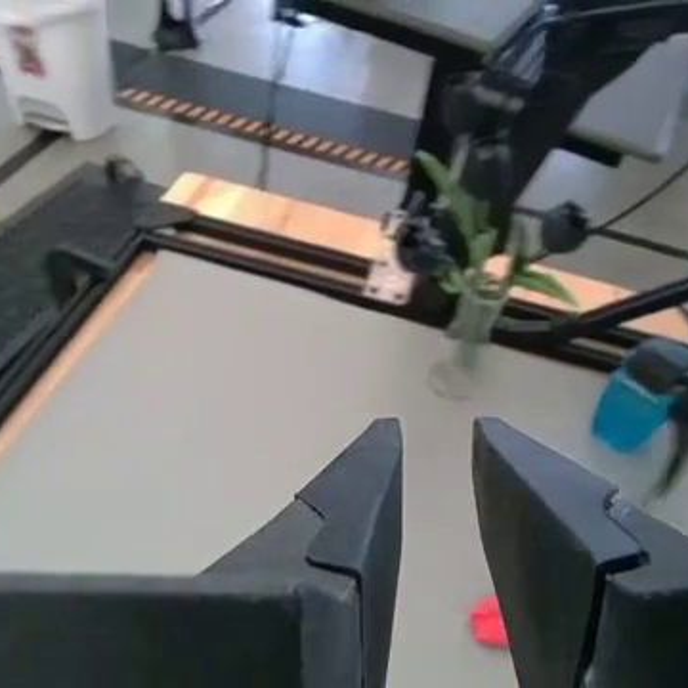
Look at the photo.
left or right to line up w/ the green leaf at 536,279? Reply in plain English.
I'm going with right.
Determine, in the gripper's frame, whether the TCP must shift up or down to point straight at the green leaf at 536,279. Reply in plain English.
You'd move down.
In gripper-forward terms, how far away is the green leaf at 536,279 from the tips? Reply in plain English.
38.3 centimetres more.
